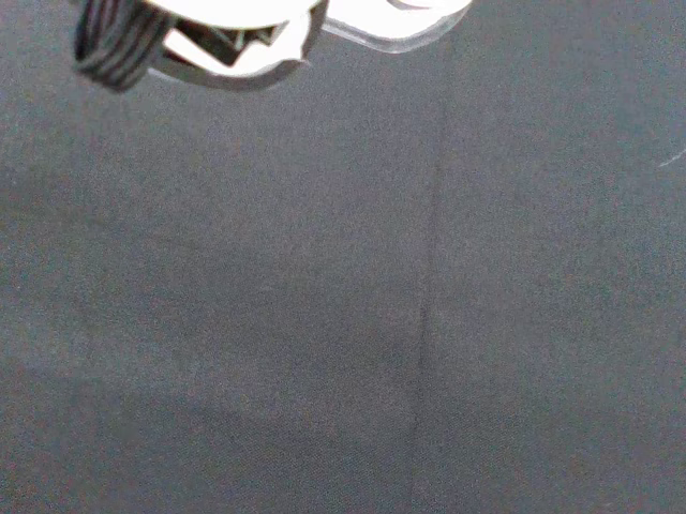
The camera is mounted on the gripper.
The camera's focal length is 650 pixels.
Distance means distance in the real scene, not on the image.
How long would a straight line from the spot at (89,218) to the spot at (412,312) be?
About 13.4 centimeters apart.
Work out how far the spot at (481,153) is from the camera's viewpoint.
I'd estimate 32.2 centimeters.
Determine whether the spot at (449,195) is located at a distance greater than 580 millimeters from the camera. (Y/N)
N
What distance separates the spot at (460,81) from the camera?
I'd say 34.0 centimeters.
